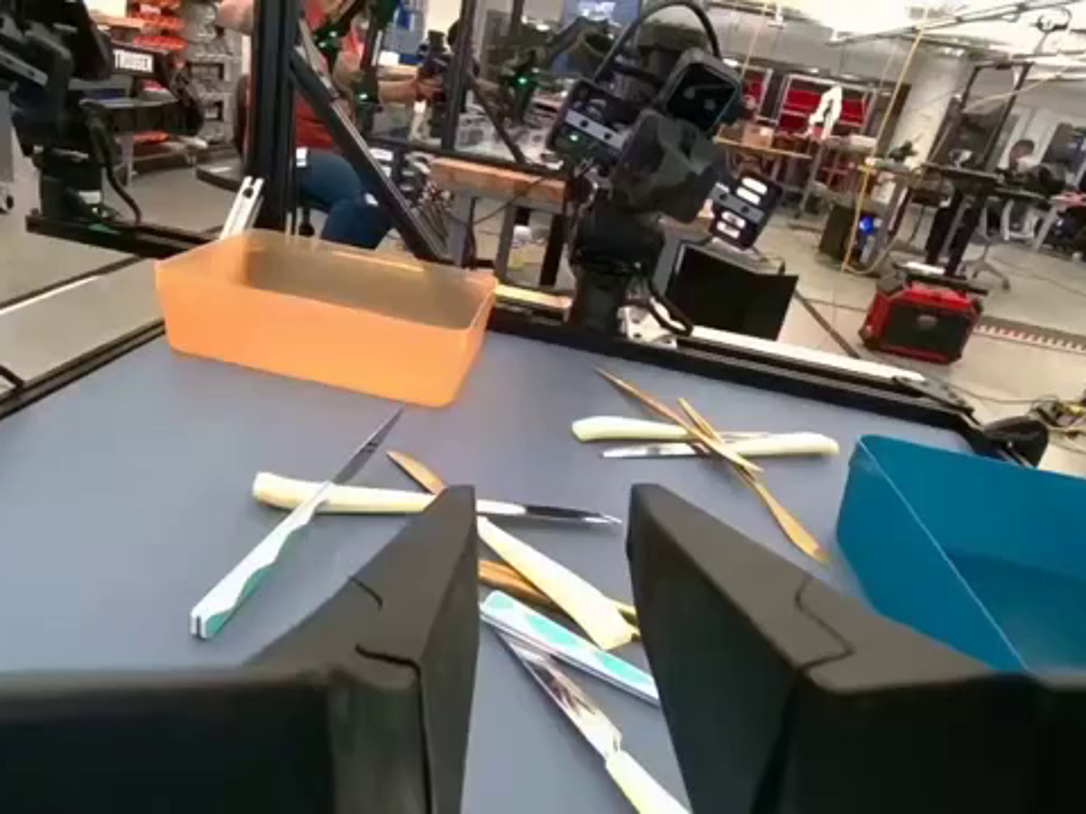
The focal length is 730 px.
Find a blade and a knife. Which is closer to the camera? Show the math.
Blade: at (600, 733), depth ≈ 29.7 cm
Knife: at (238, 584), depth ≈ 33.6 cm
Depths: 29.7 < 33.6
Closer to the camera: blade
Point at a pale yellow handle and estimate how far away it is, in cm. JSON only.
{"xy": [559, 584], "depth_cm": 37.5}
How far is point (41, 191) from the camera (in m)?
0.81
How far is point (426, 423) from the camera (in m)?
0.54
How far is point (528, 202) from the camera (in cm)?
205.8
